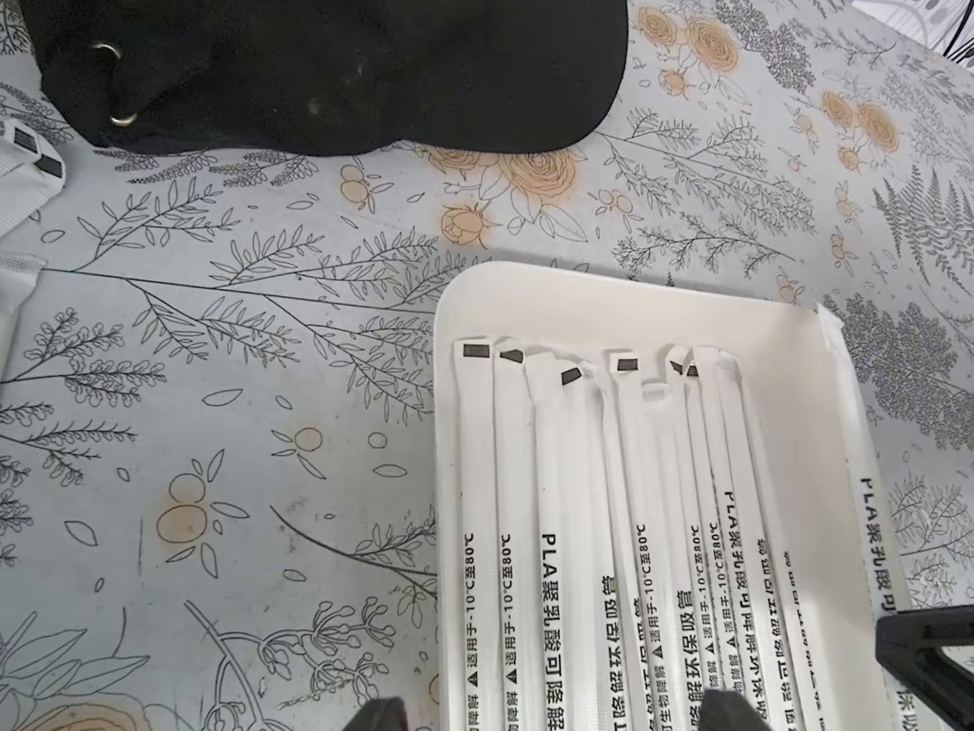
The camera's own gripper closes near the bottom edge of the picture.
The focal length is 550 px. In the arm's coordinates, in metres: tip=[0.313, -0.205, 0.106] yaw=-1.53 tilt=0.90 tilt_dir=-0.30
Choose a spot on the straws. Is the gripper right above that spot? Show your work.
Straws: pixel (599, 550)
Going straight down, the gripper lands at: (434, 678)
Offset right in the picture ≈ 0.058 m
Offset up in the picture ≈ 0.039 m
Picture right, in the arm's axes = (cos(yaw), sin(yaw)) = (cos(-1.53), sin(-1.53)) = (0.041, -0.999)
Picture up, in the arm's axes = (-sin(yaw), cos(yaw)) = (0.999, 0.041)
Move = offset right × picture right + offset up × picture up = 0.058 × (0.041, -0.999) + 0.039 × (0.999, 0.041) = (0.041, -0.056) m
Goal = tip + move = (0.313, -0.205) + (0.041, -0.056) = (0.354, -0.261) m
Length of the move = √(0.041² + (-0.056)²) = 0.069 m
Lined up (within 0.02 m)? 0.069 ≥ 0.02, so no
